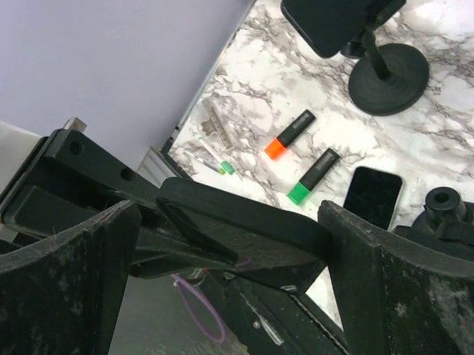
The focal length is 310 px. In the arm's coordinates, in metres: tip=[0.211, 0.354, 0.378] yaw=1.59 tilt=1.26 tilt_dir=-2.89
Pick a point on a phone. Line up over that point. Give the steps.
Phone: pixel (374, 189)
Where the gripper would land: (226, 208)
Error right in the image ≈ -0.007 m (measured parallel to the ground, though from here the point appears right of the landing spot)
Error up in the image ≈ 0.077 m
Image right, in the arm's axes = (cos(yaw), sin(yaw)) = (cos(1.59), sin(1.59)) = (-0.019, 1.000)
Image up, in the arm's axes = (-sin(yaw), cos(yaw)) = (-1.000, -0.019)
Move = error right × image right + error up × image up = -0.007 × (-0.019, 1.000) + 0.077 × (-1.000, -0.019) = (-0.077, -0.008) m
Goal = tip + move = (0.211, 0.354) + (-0.077, -0.008) = (0.134, 0.346) m
Distance to move = √((-0.077)² + (-0.008)²) = 0.077 m
Lined up before moving (within 0.02 m)? 0.077 ≥ 0.02, so no
